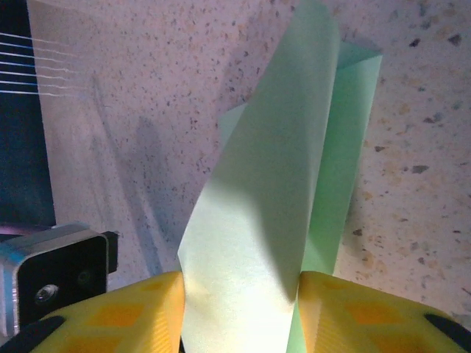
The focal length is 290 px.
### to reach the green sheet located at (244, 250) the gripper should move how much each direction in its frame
right 1 mm, then up 16 mm, then back 1 mm

